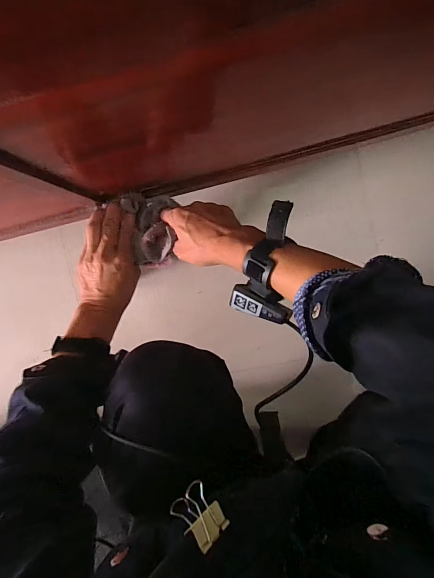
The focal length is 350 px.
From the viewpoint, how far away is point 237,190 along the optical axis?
25.07 inches

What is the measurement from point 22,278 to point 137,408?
0.67 meters

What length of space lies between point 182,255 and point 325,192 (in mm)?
328

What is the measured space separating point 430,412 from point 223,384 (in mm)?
237

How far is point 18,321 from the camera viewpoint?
90.8cm

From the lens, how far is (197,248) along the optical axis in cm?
41.9

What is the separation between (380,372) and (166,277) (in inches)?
19.38

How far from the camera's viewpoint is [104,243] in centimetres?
45.9

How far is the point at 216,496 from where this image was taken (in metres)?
0.33

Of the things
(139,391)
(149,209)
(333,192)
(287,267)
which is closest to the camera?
(287,267)

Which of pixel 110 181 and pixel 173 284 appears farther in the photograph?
pixel 173 284

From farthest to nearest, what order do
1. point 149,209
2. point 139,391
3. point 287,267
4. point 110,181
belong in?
point 149,209 → point 110,181 → point 139,391 → point 287,267

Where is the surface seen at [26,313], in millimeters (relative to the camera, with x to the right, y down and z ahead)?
(-505, 64, 914)

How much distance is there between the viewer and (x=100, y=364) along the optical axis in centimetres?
42.9

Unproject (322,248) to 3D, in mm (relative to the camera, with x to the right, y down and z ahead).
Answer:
(195, -74, 638)

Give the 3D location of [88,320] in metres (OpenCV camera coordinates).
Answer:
(-0.169, 0.042, 0.454)

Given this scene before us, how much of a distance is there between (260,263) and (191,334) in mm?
355

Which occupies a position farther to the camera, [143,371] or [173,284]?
[173,284]

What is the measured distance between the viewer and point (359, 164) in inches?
23.88

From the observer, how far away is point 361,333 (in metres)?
0.27

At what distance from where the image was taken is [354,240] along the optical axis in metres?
0.63

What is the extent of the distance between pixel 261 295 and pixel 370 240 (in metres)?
0.34

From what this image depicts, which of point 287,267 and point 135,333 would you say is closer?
point 287,267
